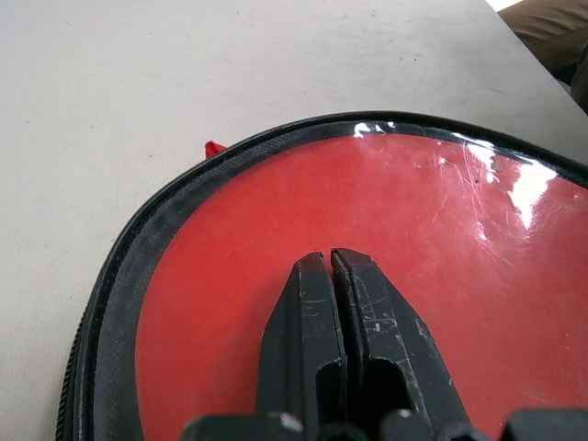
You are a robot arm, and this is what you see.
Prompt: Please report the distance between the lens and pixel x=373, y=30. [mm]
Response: ~244 millimeters

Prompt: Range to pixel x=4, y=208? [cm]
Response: ~14.8 centimeters

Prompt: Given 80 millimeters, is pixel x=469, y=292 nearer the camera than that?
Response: Nope

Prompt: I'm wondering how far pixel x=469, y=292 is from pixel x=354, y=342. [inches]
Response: ~2.4 inches

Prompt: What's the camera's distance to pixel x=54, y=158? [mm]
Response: ~168 millimeters

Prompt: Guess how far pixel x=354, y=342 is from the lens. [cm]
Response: ~6.6 centimeters

